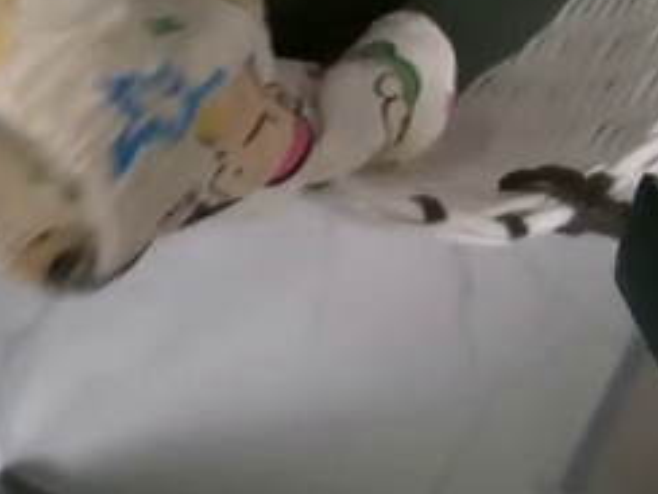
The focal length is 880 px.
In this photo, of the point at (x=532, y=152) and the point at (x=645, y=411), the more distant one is the point at (x=645, y=411).
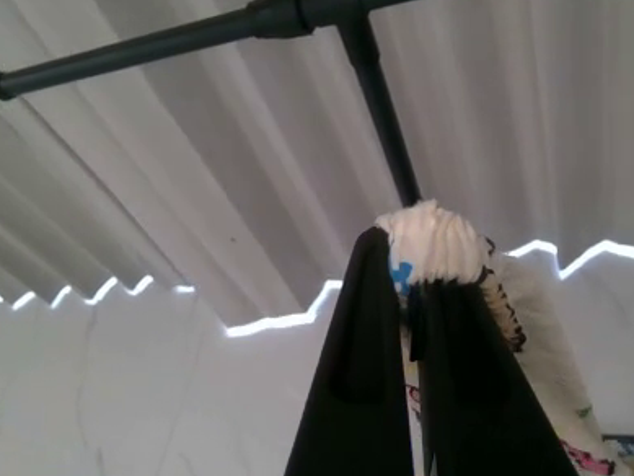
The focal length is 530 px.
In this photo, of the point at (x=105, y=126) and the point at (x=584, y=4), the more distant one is the point at (x=105, y=126).
